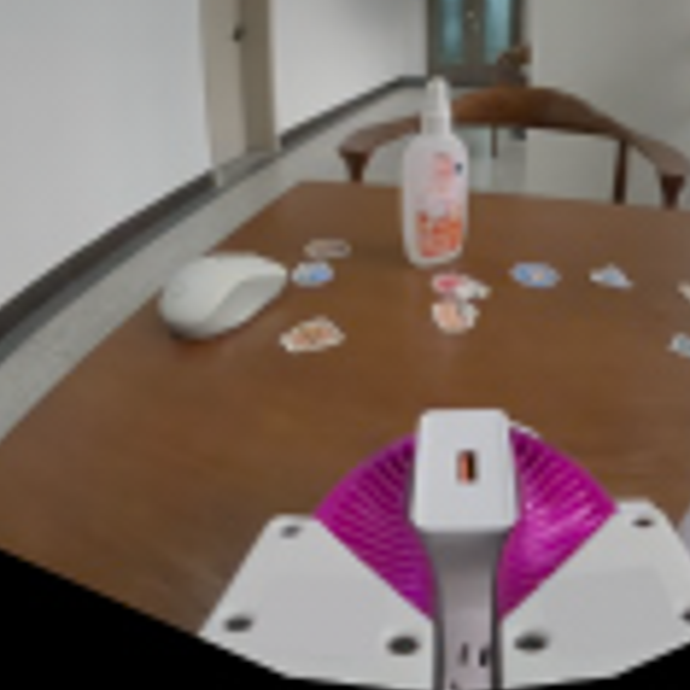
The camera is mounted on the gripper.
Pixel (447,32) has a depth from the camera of 6.1 m.
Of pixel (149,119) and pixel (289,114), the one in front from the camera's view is pixel (149,119).
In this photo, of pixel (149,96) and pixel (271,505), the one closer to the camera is pixel (271,505).
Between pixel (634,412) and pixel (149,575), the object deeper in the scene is pixel (634,412).
